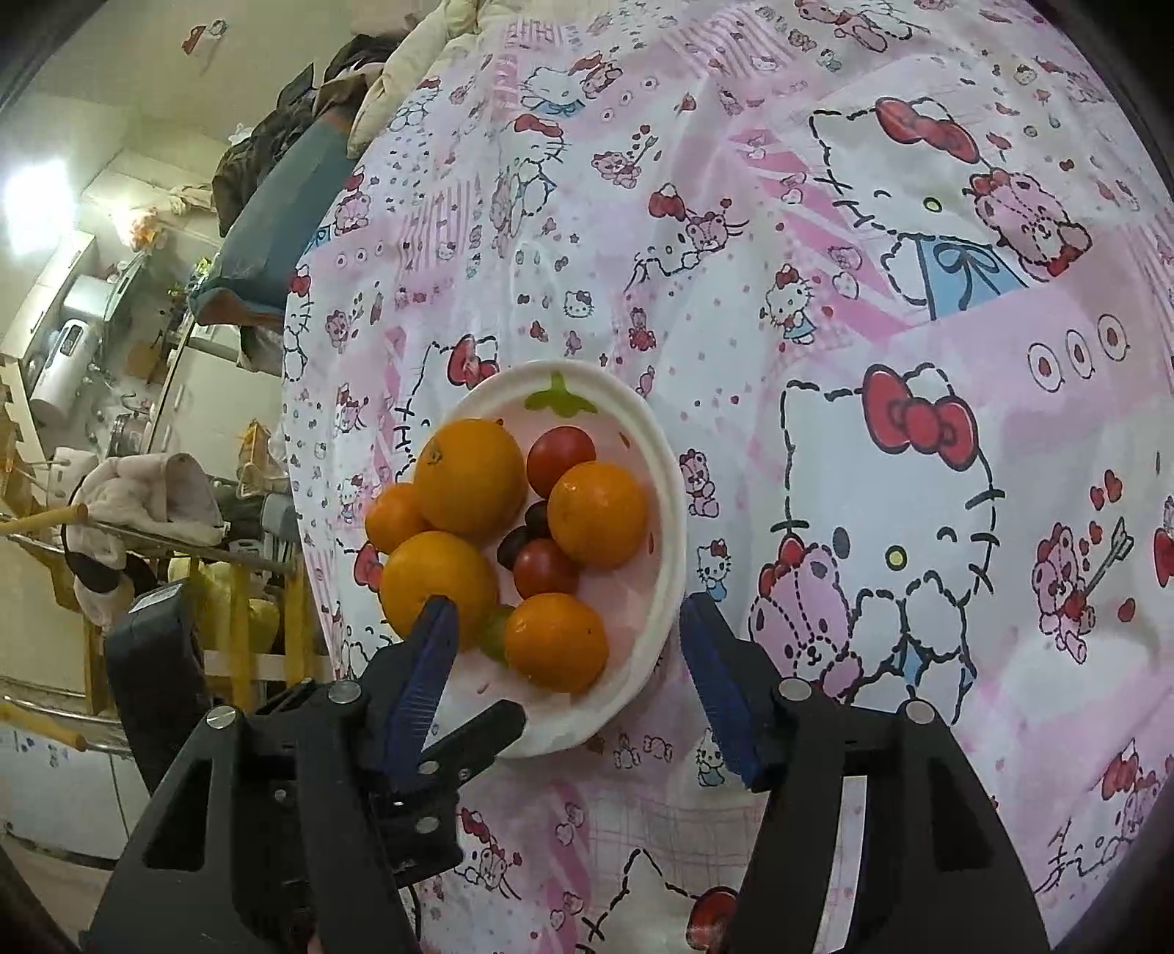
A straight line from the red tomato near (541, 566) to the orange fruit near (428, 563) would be 0.058 meters long.
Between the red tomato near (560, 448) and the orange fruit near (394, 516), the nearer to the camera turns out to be the red tomato.
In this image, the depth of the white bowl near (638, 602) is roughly 0.183 meters.
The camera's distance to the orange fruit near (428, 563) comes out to 0.213 meters.
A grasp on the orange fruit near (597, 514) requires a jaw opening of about 0.042 meters.
